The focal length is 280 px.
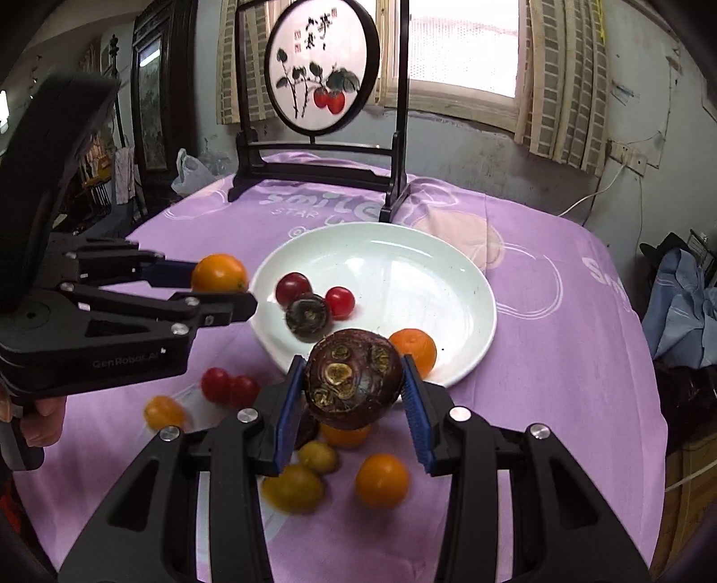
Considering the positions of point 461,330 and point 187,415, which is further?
point 461,330

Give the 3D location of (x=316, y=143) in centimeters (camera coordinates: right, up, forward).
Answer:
(-7.3, 28.0, 46.0)

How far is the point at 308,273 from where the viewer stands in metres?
0.33

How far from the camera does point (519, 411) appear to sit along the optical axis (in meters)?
0.19

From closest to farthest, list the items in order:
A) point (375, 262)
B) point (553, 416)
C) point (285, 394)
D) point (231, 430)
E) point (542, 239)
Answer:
point (231, 430) → point (285, 394) → point (553, 416) → point (375, 262) → point (542, 239)

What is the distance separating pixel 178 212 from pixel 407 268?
0.46m

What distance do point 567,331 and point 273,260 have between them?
35.6 cm

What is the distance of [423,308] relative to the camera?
0.952ft

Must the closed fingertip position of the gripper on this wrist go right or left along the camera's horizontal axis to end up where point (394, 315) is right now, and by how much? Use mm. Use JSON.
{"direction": "right", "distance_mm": 39}

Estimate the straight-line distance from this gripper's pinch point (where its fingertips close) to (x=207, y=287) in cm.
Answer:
9.5

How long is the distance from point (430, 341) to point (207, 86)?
5.532 ft

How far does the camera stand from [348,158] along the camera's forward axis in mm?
1082

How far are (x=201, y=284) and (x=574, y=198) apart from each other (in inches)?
46.02

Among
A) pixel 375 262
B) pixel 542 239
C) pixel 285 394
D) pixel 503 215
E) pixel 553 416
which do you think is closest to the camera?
pixel 285 394

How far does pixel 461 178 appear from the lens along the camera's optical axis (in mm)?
958

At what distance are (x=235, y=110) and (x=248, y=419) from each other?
3.977ft

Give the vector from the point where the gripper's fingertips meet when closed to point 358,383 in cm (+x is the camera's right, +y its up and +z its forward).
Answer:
(0.0, 0.3, -3.1)

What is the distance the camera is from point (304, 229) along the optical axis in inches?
15.75

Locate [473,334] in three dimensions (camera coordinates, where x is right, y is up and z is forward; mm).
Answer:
(115, -41, 248)

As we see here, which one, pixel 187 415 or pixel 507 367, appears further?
pixel 507 367

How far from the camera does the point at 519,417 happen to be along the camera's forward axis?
189 mm

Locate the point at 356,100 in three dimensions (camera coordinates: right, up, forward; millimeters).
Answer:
(2, 291, 344)

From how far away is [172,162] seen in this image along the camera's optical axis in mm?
1188

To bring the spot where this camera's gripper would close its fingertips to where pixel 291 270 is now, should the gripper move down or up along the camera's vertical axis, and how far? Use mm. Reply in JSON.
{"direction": "up", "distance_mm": 63}

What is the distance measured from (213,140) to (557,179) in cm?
171.6

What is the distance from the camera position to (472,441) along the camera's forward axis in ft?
0.20

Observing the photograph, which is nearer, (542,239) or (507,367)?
(507,367)
